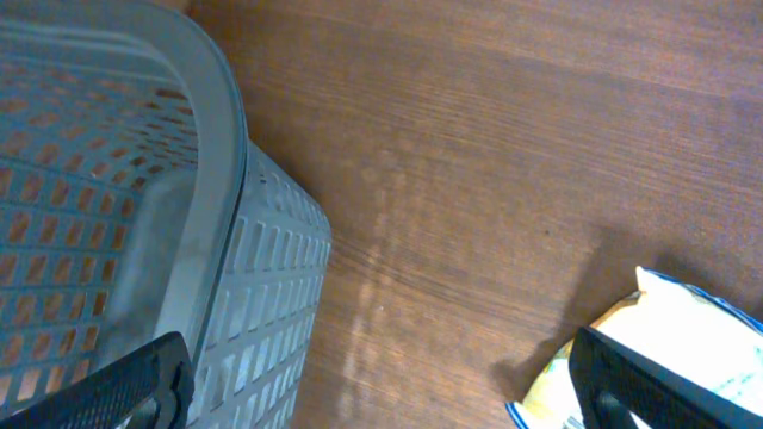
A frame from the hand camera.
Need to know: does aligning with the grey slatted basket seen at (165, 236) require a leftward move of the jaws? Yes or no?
yes

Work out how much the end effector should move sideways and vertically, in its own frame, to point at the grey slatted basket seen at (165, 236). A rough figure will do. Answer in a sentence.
Shift 24 centimetres to the left and 14 centimetres down.

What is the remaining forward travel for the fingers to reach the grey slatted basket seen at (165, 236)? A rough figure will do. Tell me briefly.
Approx. 30 centimetres.

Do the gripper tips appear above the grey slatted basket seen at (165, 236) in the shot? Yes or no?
No.

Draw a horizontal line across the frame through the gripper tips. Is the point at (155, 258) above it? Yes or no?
Yes.

